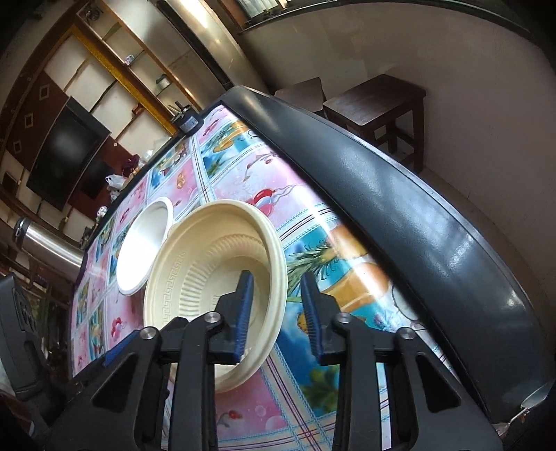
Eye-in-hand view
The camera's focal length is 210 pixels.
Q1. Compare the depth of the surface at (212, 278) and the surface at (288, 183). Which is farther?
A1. The surface at (288, 183)

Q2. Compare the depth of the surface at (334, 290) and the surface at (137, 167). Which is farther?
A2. The surface at (137, 167)

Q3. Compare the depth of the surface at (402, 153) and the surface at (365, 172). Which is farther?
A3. The surface at (402, 153)

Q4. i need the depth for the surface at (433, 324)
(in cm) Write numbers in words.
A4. Nine centimetres

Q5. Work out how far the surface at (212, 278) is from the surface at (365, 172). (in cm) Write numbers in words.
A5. Sixteen centimetres

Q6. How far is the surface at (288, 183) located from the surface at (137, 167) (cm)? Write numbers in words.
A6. Two hundred twenty-seven centimetres

